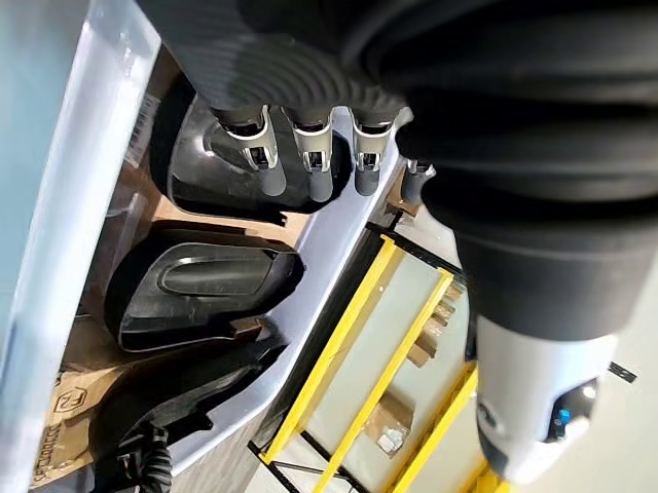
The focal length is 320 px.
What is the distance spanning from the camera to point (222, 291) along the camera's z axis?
41.1cm

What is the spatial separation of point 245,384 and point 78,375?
279mm

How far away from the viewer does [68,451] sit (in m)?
0.281

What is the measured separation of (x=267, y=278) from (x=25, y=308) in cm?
30.8

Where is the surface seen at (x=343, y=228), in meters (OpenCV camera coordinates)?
(0.013, -0.059, 0.527)

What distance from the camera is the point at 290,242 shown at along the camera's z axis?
49.4 centimetres

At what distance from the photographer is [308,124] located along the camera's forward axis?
14.0 centimetres

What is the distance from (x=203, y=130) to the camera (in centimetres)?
30.0

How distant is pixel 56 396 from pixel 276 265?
0.279 m

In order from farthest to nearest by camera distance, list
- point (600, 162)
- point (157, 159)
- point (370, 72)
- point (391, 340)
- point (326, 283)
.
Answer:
point (391, 340)
point (326, 283)
point (157, 159)
point (370, 72)
point (600, 162)

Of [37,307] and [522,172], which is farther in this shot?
[37,307]

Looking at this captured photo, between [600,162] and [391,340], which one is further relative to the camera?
[391,340]

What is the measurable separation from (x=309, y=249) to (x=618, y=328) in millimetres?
488

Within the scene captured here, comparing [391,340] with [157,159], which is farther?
[391,340]

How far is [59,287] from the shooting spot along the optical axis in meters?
0.178

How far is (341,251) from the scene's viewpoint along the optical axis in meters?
0.529

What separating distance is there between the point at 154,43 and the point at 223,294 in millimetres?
302

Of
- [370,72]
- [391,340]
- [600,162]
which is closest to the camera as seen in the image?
[600,162]

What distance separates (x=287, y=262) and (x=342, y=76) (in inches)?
16.62

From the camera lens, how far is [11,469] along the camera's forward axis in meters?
0.198

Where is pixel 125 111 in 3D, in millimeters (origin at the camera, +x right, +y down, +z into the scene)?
(-107, -78, 165)

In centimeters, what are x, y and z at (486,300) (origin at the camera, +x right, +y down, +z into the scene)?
(3.0, 0.7, 6.5)

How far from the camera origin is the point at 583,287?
5.2 centimetres
